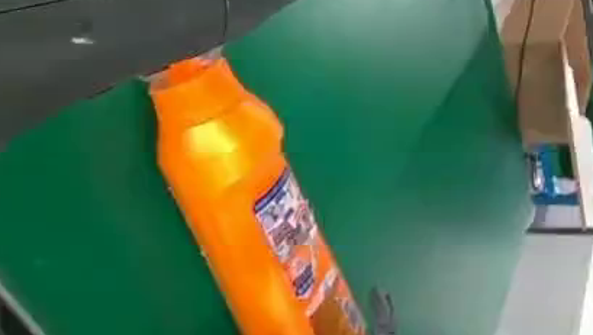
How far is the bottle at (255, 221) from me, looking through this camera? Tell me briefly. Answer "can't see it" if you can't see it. Looks like 39.0 centimeters.
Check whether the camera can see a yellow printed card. No.
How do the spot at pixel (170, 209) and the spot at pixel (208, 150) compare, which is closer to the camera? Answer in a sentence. The spot at pixel (208, 150) is in front.
